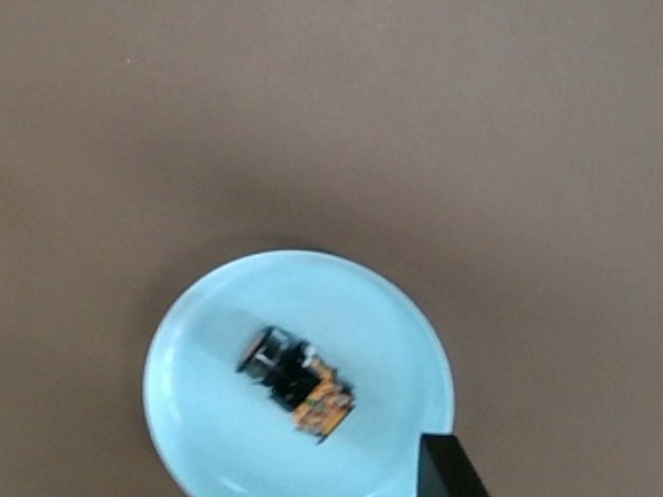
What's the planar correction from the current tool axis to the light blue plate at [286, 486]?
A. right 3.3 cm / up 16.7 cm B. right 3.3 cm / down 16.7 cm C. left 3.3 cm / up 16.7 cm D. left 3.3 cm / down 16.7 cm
B
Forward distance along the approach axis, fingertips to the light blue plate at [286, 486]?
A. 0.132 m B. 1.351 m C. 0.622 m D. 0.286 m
D
